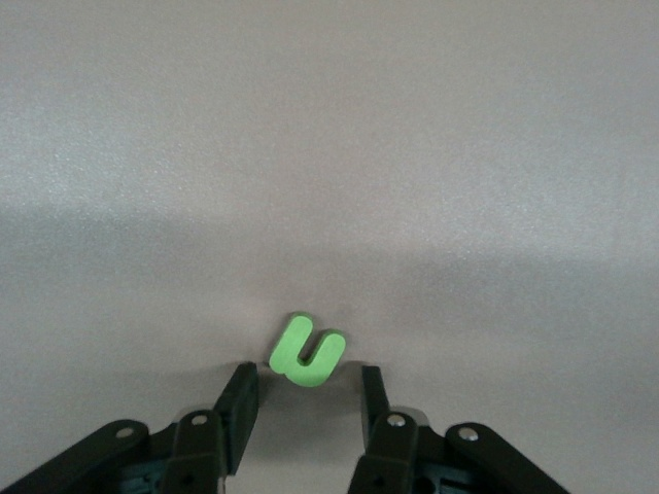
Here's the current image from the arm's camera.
Q: What lateral correction lines the TCP up with the small green letter in centimeters?
A: 0.3 right
Q: In the camera on the hand, the small green letter is how much up or down from the gripper center line in centimeters?
A: 1.8 up
